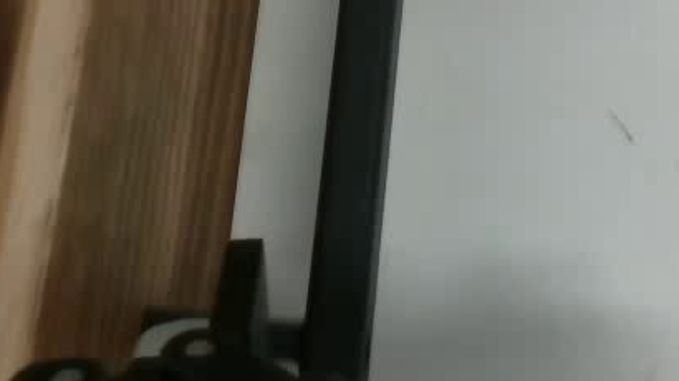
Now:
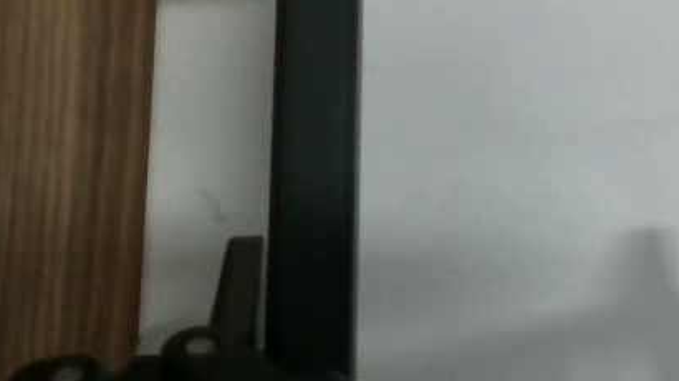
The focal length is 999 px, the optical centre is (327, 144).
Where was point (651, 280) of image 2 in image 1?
out of view
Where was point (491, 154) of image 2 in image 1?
out of view
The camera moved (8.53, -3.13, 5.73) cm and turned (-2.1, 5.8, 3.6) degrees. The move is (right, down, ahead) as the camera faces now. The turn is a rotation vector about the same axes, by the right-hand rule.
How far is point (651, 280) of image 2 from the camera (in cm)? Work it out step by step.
In image 1: out of view, so can't triangulate
Depth: about 22.3 cm
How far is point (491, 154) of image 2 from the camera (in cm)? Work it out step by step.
In image 1: out of view, so can't triangulate
Depth: about 23.3 cm
